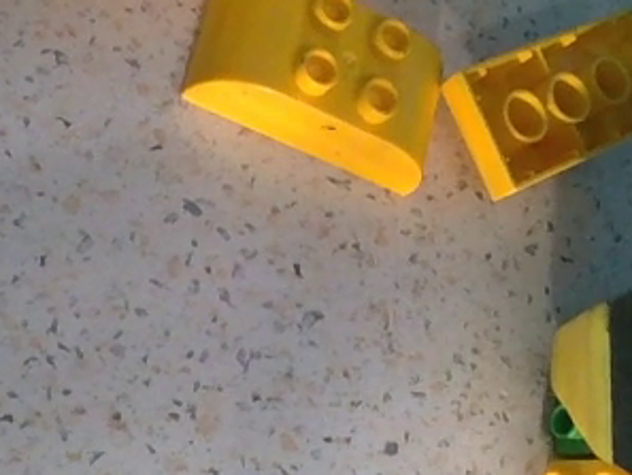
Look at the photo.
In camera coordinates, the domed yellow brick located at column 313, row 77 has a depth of 19 centimeters.
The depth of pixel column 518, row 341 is 23 centimeters.
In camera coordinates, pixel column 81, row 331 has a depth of 17 centimeters.
